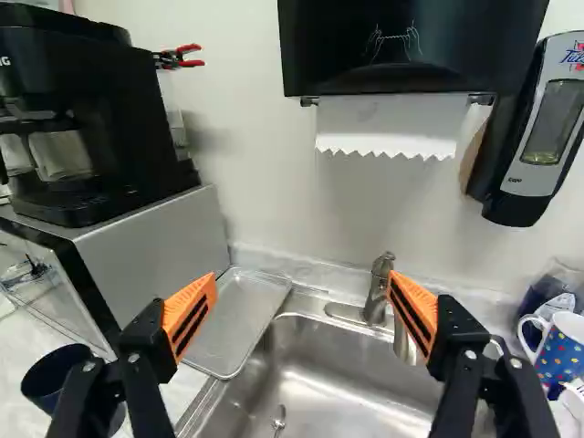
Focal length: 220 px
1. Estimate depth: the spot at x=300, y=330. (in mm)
606 millimeters
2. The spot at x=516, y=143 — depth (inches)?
13.2 inches
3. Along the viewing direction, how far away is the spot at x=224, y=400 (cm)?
42.8 centimeters
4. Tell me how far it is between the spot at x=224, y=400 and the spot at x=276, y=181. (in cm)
51.8 centimeters
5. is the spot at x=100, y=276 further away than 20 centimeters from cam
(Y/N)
Y
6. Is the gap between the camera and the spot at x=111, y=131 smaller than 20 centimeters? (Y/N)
N
